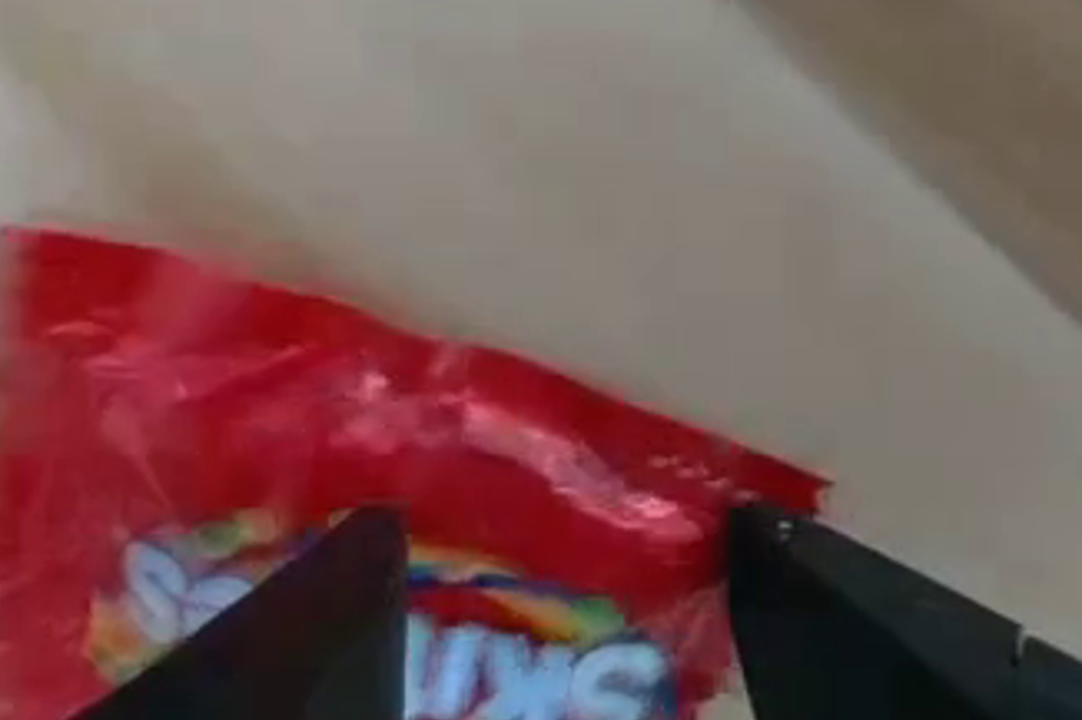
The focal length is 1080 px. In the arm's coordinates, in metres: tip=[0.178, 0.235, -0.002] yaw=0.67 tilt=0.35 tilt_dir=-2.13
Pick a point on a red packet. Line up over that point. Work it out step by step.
Red packet: at (449, 472)
Spot straight below the gripper: (596, 535)
Gap right in the picture ≈ -0.016 m
Gap up in the picture ≈ 0.005 m
Picture right, in the arm's axes = (cos(yaw), sin(yaw)) = (cos(0.67), sin(0.67)) = (0.784, 0.621)
Picture up, in the arm's axes = (-sin(yaw), cos(yaw)) = (-0.621, 0.784)
Move = gap right * picture right + gap up * picture up = -0.016 * (0.784, 0.621) + 0.005 * (-0.621, 0.784) = (-0.016, -0.006) m
New position = tip + move = (0.178, 0.235) + (-0.016, -0.006) = (0.162, 0.229) m
Length of the move = sqrt((-0.016)^2 + (-0.006)^2) = 0.017 m
Lined up already (within 0.02 m)? 0.017 < 0.02, so yes
